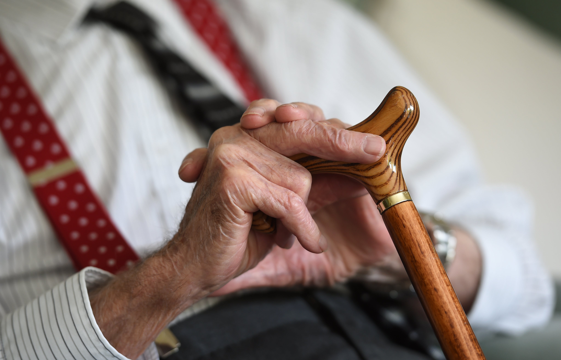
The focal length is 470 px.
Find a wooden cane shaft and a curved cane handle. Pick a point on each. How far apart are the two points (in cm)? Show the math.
Wooden cane shaft: pixel (403, 221), depth ≈ 29.7 cm
Curved cane handle: pixel (378, 171), depth ≈ 30.3 cm
Difference across the image ≈ 3.4 cm
Depth difference = 30.3 − 29.7 = 0.6 cm
Distance = √(difference across the image² + depth difference²) = √(3.4² + 0.6²) = 3.5 cm
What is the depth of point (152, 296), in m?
0.325
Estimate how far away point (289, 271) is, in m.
0.420
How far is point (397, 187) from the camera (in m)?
0.302
